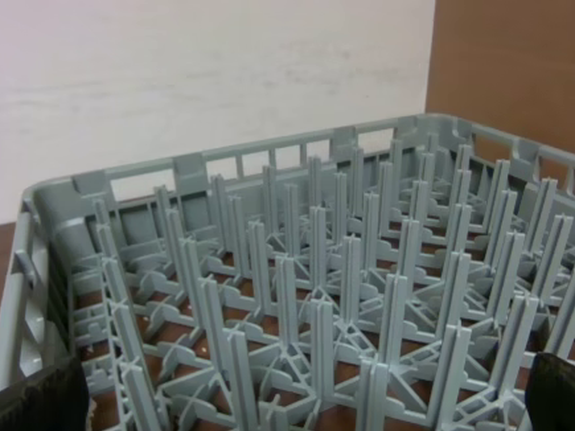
(1) Say whether the grey rack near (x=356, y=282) is less than 30 cm from the pincer tips. (yes/no)
Solution: Yes
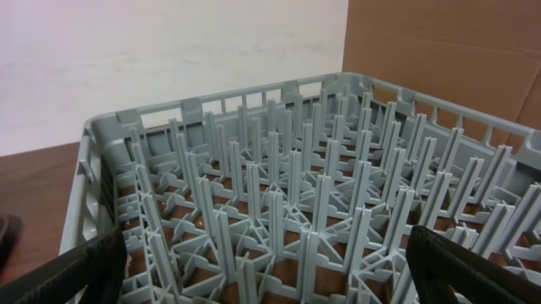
(2) Say whether the grey rack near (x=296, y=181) is less than 10 cm from the pincer tips. (yes/no)
Solution: No
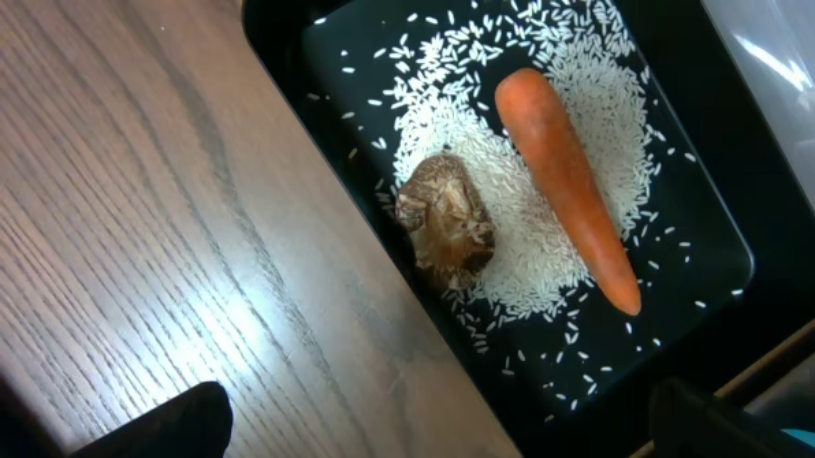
(3) Say whether the carrot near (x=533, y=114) is less than 30 cm from the pincer tips. (yes/no)
Solution: Yes
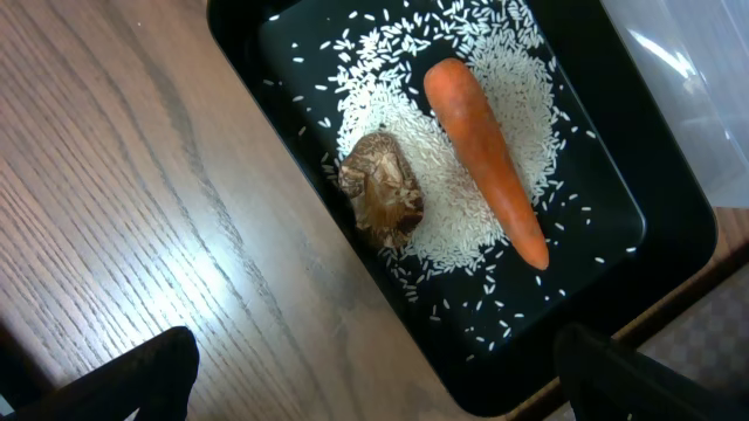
(4) Say whether the shallow black tray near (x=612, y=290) is less than 50 cm from the pincer tips. (yes/no)
Solution: Yes
